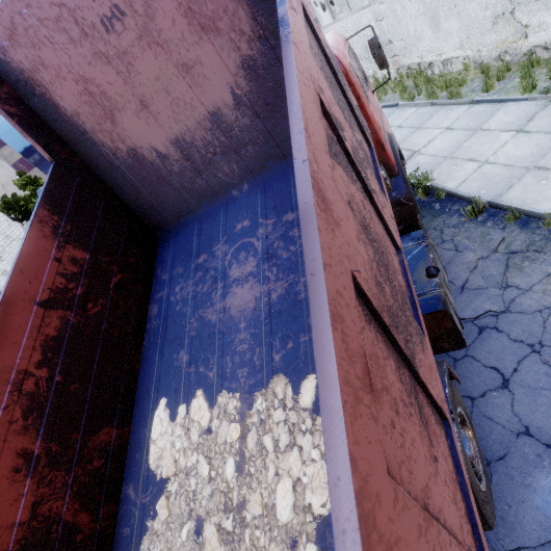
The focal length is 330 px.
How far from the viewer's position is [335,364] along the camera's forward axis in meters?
0.93

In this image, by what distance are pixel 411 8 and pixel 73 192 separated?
11.6 meters

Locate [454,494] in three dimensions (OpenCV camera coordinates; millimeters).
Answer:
(880, 1067, 1602)

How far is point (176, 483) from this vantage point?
2872 millimetres

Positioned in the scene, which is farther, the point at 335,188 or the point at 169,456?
the point at 169,456

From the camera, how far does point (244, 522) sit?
2.38 meters

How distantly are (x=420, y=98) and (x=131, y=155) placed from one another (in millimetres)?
10130

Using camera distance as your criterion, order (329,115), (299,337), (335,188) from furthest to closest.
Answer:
(299,337), (329,115), (335,188)

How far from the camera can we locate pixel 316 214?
3.89ft

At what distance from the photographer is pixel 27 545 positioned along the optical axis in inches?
105

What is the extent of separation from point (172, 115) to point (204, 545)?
3755 millimetres

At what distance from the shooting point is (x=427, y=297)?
3.55 m

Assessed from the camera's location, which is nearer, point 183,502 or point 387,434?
point 387,434

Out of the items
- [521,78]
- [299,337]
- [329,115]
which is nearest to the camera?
[329,115]

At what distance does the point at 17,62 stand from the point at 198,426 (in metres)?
3.95

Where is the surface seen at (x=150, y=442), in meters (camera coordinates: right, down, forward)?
(-1.15, 1.54, 3.24)

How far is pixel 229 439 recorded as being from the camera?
8.77 feet

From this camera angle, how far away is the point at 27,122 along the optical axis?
3.66 meters

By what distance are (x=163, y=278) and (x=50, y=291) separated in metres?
1.16

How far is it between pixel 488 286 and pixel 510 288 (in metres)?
0.30

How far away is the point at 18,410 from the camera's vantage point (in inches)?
113

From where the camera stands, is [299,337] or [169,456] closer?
[299,337]

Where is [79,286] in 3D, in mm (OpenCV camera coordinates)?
(-1986, 106, 3559)
